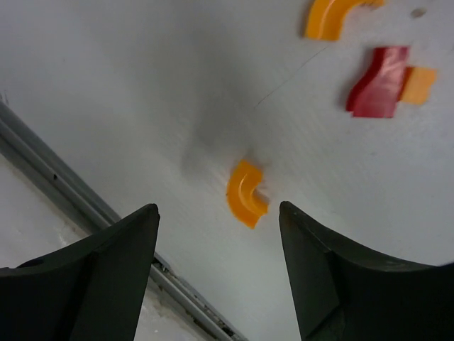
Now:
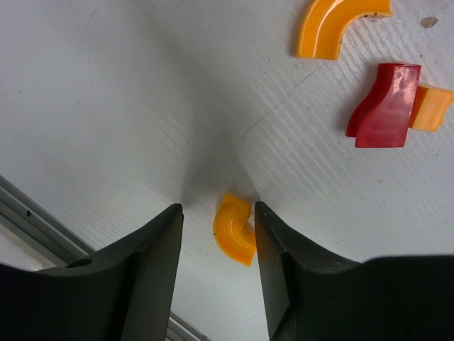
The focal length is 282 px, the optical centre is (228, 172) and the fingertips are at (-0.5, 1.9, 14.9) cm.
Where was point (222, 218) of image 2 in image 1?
[234, 182]
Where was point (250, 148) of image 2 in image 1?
[260, 120]
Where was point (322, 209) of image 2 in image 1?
[322, 179]
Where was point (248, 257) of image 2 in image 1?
[253, 220]
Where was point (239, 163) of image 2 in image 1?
[250, 132]
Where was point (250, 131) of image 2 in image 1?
[260, 104]
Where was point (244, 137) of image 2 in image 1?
[255, 109]
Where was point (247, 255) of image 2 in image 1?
[252, 219]
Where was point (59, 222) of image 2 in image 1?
[81, 186]
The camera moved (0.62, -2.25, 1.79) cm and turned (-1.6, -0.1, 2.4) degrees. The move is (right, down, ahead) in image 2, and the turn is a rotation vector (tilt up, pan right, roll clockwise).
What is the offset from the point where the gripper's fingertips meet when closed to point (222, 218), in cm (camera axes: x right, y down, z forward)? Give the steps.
Same point in image 1: (234, 182)
Lens distortion: small
Corrected for the turn = (234, 182) rotated by (1.6, 0.1, -2.4) degrees = (235, 174)
Shift in y = 174 − 218 = -44 px
Pixels from centre = 174 − 172 = 2 px
Depth = (focal length × move down − pixels from centre × move ahead) ÷ shift = (282 × (-2.25) − 2 × 1.79) ÷ (-44) = (-634.5 − 3.58) ÷ (-44) = -638.08 ÷ (-44) = 14.5 cm
Right of the camera = (x − centre x) × depth ÷ focal length = (222 − 228) × 14.5 ÷ 282 = -0.3 cm
Down from the camera = (y − centre y) × depth ÷ focal length = (218 − 172) × 14.5 ÷ 282 = 2.4 cm
Offset = (right, down, depth) − fingertips = (-0.3, 2.4, 14.5) − (-0.5, 1.9, 14.9) = (0.2, 0.5, -0.4) cm
If I closed now, would that point be between the fingertips? yes
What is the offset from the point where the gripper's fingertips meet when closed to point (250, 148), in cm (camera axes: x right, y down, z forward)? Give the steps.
Same point in image 1: (260, 120)
Lens distortion: small
Corrected for the turn = (260, 120) rotated by (1.6, 0.1, -2.4) degrees = (258, 110)
Shift in y = 110 − 148 = -38 px
Pixels from centre = 110 − 172 = -62 px
Depth = (focal length × move down − pixels from centre × move ahead) ÷ shift = (282 × (-2.25) − (-62) × 1.79) ÷ (-38) = (-634.5 − (-110.98)) ÷ (-38) = -523.52 ÷ (-38) = 13.8 cm
Right of the camera = (x − centre x) × depth ÷ focal length = (250 − 228) × 13.8 ÷ 282 = 1.1 cm
Down from the camera = (y − centre y) × depth ÷ focal length = (148 − 172) × 13.8 ÷ 282 = -1.2 cm
Offset = (right, down, depth) − fingertips = (1.1, -1.2, 13.8) − (-0.5, 1.9, 14.9) = (1.6, -3.1, -1.1) cm
If I closed now, would that point be between the fingertips? no
